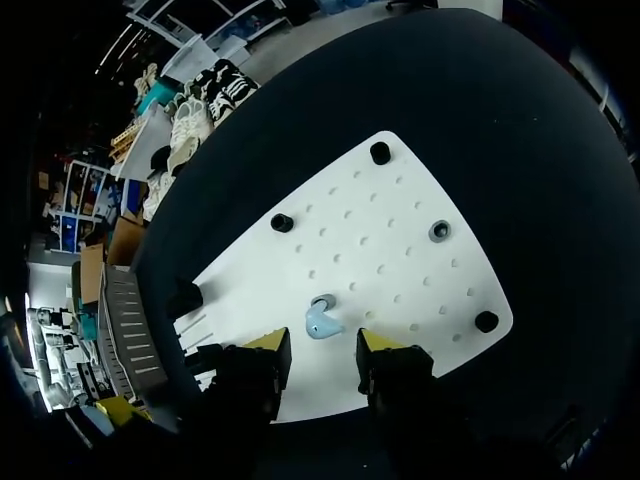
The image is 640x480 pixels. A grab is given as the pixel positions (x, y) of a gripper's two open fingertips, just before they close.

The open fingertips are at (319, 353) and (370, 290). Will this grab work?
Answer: Yes

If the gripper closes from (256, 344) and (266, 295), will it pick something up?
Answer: No

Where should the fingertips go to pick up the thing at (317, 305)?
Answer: [[322, 343], [340, 282]]

